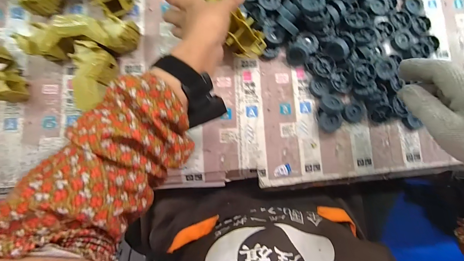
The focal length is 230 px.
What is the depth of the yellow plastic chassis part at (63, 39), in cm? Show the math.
Edge pixels: (16, 41), (139, 31)
Physical size ≈ 19.4 cm
Size in the image = √((139 − 16)² + (41 − 31)²) = 123 px
Depth = focal length × physical size / size in the image = 230 × 19.4 / 123 = 36.3 cm
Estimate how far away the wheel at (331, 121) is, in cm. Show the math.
Edge pixels: (317, 122), (342, 122)
Physical size ≈ 4.2 cm
Size in the image = 342 − 317 = 25 px
Depth = focal length × physical size / size in the image = 230 × 4.2 / 25 = 38.6 cm
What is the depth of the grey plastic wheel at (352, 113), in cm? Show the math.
Edge pixels: (342, 113), (364, 113)
Physical size ≈ 4.0 cm
Size in the image = 364 − 342 = 22 px
Depth = focal length × physical size / size in the image = 230 × 4.0 / 22 = 41.8 cm
